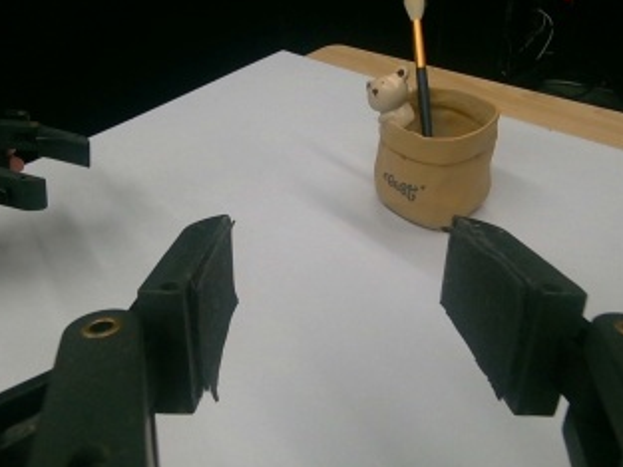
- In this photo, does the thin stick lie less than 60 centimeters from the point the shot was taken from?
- Yes.
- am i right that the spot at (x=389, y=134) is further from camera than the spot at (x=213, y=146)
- No.
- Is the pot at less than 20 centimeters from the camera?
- No.
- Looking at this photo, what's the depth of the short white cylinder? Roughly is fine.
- Not in frame.
